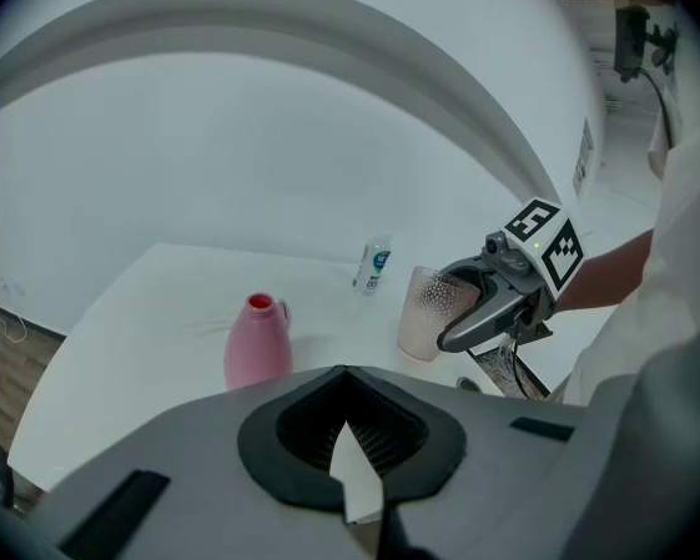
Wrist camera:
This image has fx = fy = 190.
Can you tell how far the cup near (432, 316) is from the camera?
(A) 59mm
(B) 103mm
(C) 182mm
C

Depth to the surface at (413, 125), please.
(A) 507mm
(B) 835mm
A

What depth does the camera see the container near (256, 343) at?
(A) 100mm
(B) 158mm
B

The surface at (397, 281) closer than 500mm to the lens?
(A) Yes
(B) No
B

